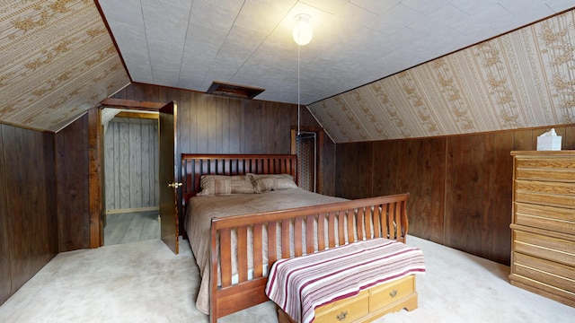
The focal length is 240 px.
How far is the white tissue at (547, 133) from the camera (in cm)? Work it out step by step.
Endpoints: (539, 135), (557, 134)
True size ~ 16.9 cm
Apparent size = sqrt((557 - 539)**2 + (135 - 134)**2) = 18 px
Distance = focal length * true size / apparent size = 240 * 16.9 / 18 = 225.3 cm
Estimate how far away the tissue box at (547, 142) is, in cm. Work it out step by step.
Endpoints: (536, 143), (561, 143)
True size ~ 23.2 cm
Apparent size = 561 - 536 = 25 px
Distance = focal length * true size / apparent size = 240 * 23.2 / 25 = 222.7 cm
